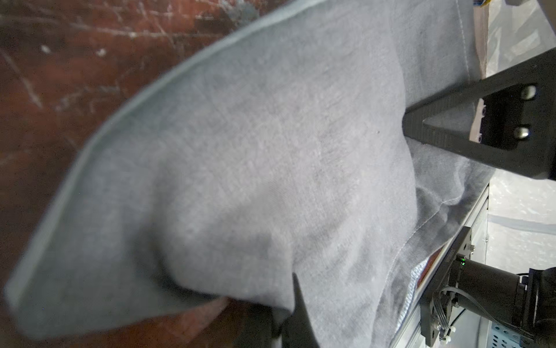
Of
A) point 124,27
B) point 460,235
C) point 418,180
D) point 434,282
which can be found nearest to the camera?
point 124,27

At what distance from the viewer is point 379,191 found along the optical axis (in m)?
0.125

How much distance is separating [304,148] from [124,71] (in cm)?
6.8

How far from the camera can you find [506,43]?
0.390 m

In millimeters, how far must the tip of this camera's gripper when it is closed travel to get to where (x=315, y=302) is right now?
27

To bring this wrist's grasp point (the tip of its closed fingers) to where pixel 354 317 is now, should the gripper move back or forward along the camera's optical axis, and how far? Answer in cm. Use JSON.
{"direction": "forward", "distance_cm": 2.7}

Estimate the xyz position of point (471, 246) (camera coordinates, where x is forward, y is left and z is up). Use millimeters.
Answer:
(340, -341, -121)

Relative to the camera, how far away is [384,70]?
0.360 feet

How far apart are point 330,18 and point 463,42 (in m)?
0.137

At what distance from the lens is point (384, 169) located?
12.9 centimetres

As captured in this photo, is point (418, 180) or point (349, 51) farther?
point (418, 180)

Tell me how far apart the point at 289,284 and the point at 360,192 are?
0.059 m

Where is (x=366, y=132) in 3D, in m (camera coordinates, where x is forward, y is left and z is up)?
(0.104, -0.048, 0.020)

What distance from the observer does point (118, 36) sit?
0.205 ft

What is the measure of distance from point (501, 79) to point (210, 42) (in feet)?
0.560

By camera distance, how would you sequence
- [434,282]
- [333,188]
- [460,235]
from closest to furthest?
[333,188] → [434,282] → [460,235]

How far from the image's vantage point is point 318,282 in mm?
103

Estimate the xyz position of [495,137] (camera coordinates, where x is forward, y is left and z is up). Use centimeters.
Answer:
(13.0, -14.7, 2.2)

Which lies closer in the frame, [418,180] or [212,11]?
[212,11]

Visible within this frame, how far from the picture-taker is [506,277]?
0.251 metres

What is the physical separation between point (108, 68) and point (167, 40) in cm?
2.1

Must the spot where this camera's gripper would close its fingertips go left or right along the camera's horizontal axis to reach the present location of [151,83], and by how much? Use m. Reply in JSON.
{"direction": "left", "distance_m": 0.045}

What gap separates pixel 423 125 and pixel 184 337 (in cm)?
18.0

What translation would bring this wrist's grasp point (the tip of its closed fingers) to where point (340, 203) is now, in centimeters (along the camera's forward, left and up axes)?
(0.4, -3.2, 3.6)

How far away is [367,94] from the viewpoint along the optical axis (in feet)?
0.320

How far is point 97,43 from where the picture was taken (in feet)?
0.197

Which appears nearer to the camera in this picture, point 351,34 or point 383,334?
point 351,34
